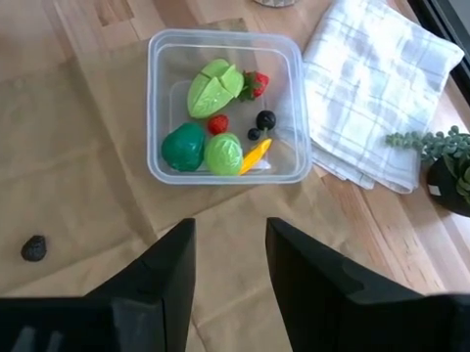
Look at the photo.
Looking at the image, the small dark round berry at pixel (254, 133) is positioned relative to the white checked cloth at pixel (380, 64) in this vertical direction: down.
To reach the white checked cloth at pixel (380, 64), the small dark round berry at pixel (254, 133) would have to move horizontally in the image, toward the right.
